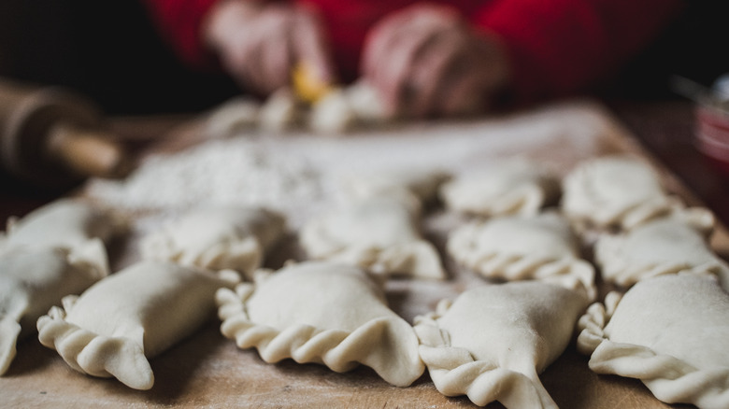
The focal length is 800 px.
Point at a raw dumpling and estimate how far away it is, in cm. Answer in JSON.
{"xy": [321, 321], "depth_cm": 31.6}
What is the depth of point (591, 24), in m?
0.58
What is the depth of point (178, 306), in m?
0.33
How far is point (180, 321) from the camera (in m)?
0.33
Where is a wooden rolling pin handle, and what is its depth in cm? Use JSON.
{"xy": [86, 151], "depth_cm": 47.2}
